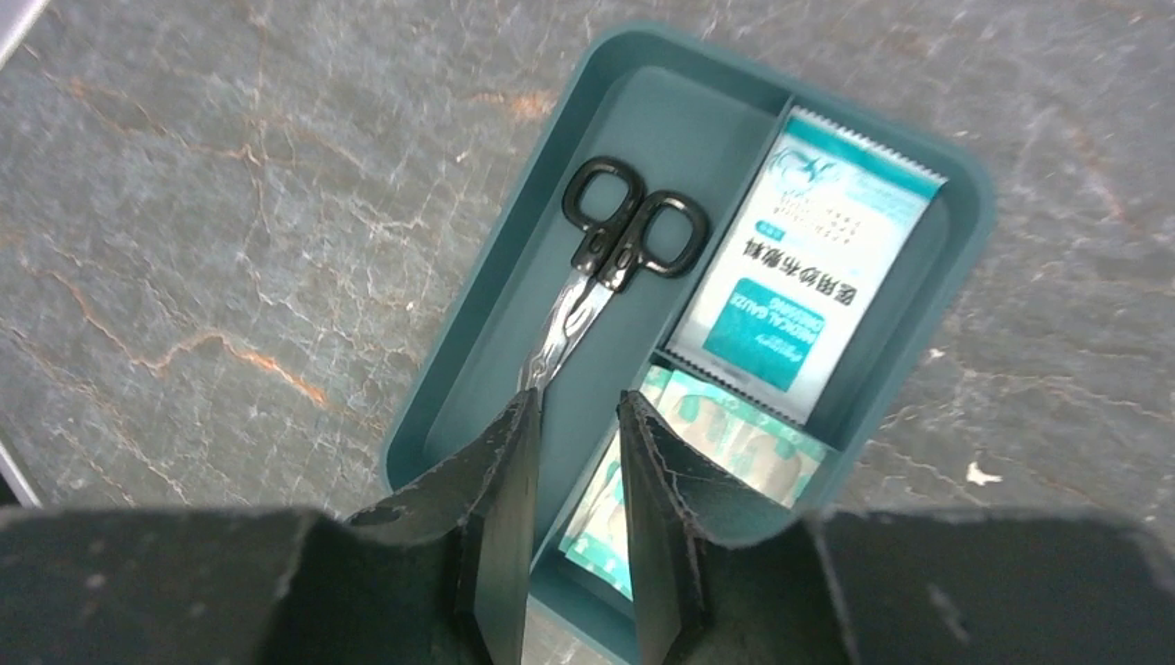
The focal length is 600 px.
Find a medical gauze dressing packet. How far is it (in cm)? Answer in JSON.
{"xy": [838, 197], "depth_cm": 21.8}
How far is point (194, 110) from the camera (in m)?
0.310
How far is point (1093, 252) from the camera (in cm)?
20.9
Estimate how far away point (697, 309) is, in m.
0.232
